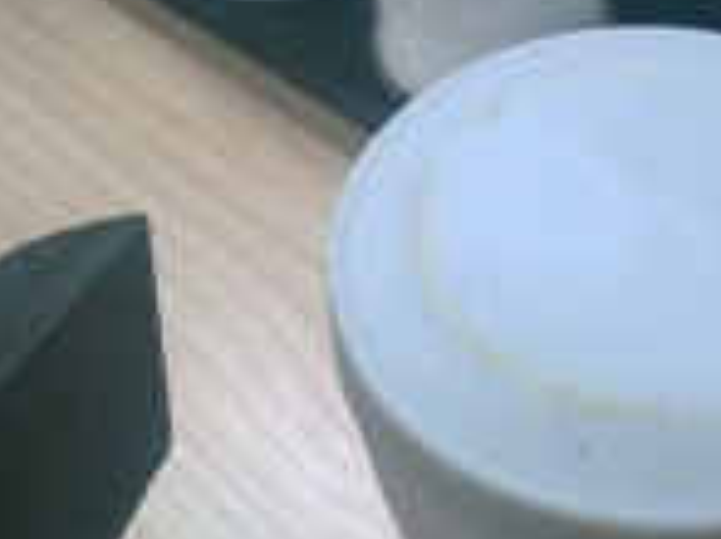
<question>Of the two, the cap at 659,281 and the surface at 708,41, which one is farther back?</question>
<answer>the surface at 708,41</answer>
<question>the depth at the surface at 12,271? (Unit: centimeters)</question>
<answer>~9.0 centimeters</answer>
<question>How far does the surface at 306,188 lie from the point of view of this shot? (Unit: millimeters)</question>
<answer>~319 millimeters</answer>
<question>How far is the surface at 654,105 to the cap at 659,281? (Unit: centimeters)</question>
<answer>~2.4 centimeters</answer>
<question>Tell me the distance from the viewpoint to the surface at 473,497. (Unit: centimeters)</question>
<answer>~9.0 centimeters</answer>
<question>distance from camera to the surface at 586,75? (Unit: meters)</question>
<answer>~0.116 meters</answer>
